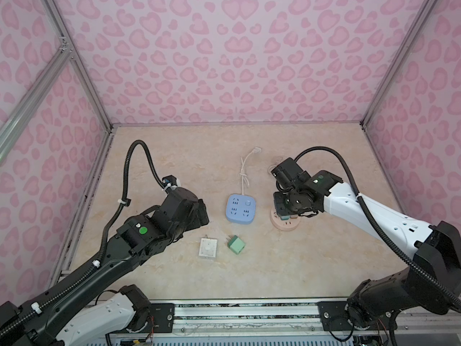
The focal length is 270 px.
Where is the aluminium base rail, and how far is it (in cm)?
(259, 320), 75.9 cm
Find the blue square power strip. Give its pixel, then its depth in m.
(241, 208), 0.935 m
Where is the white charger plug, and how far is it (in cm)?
(207, 246), 85.3 cm
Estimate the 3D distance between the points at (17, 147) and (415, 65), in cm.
130.0
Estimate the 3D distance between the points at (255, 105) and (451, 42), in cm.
68.0
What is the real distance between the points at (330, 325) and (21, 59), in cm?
111.4
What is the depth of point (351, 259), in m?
0.85
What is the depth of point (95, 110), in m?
1.17
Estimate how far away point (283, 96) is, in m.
1.16
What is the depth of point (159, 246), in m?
0.54
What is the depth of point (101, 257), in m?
0.48
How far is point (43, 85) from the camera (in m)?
0.80
